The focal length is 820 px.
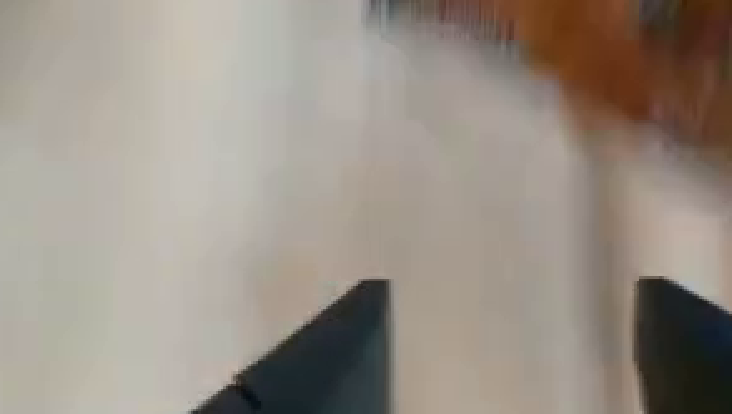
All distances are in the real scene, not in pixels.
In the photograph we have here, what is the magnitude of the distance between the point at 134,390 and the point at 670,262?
164 mm

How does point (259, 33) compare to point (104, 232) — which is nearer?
point (104, 232)

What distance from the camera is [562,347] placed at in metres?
0.24

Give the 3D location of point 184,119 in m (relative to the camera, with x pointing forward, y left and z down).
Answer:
(0.256, 0.055, -0.027)

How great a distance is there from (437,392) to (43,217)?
0.12m

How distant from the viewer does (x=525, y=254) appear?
0.25 meters

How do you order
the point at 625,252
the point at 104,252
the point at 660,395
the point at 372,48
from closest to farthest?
the point at 660,395, the point at 104,252, the point at 625,252, the point at 372,48

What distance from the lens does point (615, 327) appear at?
0.797 ft

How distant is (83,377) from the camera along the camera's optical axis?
8.55 inches

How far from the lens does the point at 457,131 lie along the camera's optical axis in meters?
0.27

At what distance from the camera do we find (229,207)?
0.24 meters

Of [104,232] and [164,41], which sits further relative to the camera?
[164,41]

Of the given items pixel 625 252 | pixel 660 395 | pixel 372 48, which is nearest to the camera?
pixel 660 395

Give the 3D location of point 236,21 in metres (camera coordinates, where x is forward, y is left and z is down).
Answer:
(0.276, 0.042, -0.062)

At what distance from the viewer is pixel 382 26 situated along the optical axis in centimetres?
28.5

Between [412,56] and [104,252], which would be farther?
[412,56]

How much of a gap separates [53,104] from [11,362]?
78 millimetres

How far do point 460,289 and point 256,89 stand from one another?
0.09 m

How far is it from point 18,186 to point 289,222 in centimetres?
7.5

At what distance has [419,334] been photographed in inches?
9.20

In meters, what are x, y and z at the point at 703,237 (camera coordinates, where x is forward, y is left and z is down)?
(0.262, -0.113, 0.010)

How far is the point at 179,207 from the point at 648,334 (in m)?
0.17

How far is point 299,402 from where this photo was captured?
0.07 meters
